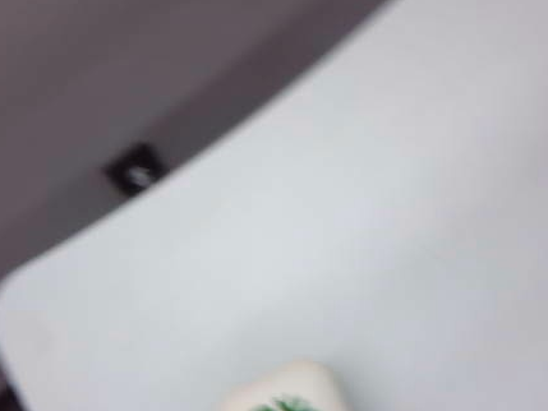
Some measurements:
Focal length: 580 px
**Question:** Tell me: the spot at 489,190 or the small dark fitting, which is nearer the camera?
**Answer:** It's the spot at 489,190.

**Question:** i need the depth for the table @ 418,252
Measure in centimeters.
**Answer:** It's 47.3 centimeters away.

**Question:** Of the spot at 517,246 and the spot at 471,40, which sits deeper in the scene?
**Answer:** The farther one is the spot at 471,40.

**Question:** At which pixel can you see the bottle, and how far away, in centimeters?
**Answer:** No bottle in view, so I can't say.

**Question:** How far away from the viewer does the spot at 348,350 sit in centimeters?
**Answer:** Maybe 44.3 centimeters.

